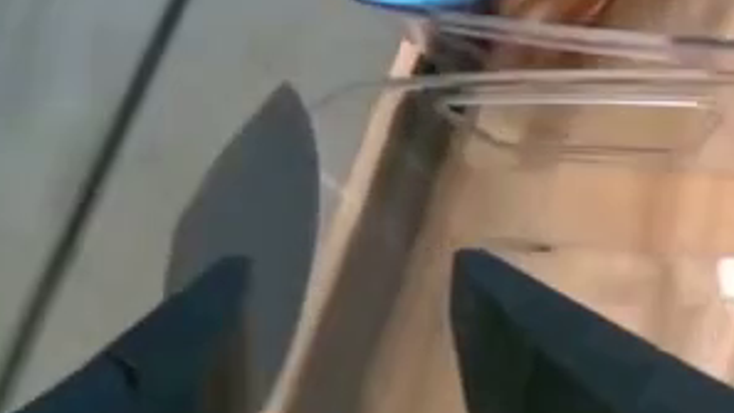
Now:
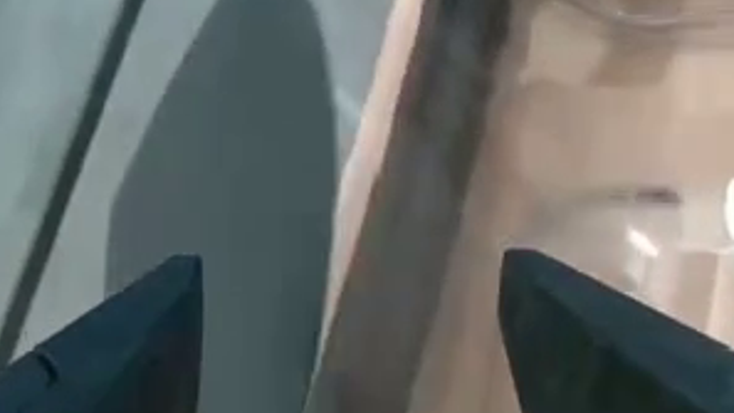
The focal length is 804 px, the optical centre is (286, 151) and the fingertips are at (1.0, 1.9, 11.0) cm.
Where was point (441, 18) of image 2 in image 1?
[400, 141]
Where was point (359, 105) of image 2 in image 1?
[341, 188]
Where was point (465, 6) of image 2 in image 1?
[418, 136]
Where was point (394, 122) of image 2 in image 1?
[366, 199]
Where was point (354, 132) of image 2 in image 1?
[337, 204]
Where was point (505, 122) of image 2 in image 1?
[445, 198]
